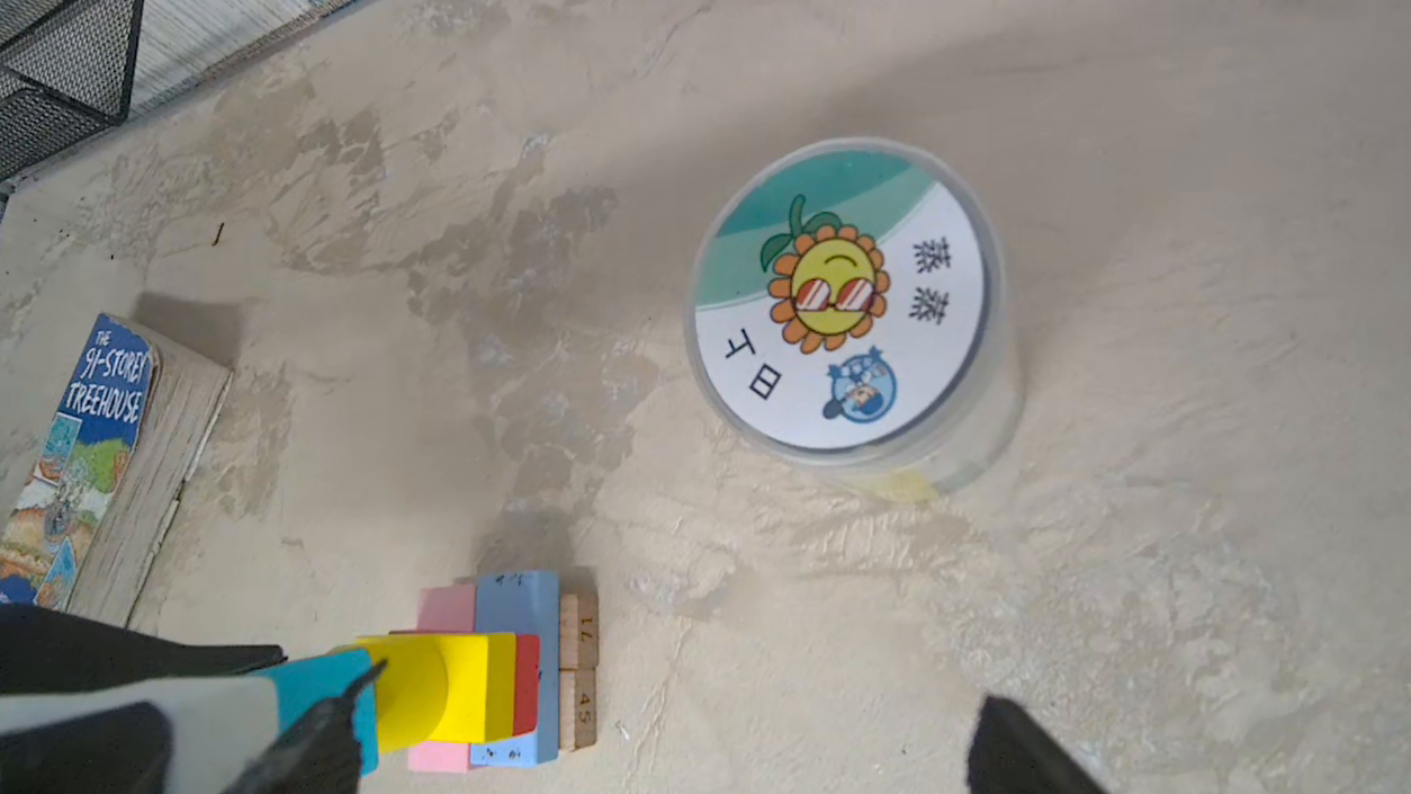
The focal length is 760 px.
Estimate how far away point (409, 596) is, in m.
0.343
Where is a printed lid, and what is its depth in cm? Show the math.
Position in the image: (845, 260)
Edges: (800, 451), (881, 141)
Apparent size = √((881 - 800)² + (451 - 141)²) = 320 px
Actual size ≈ 7.9 cm
Distance from the camera = focal length × actual size / apparent size = 760 × 7.9 / 320 = 18.8 cm
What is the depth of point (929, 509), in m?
0.251
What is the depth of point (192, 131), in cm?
55.6
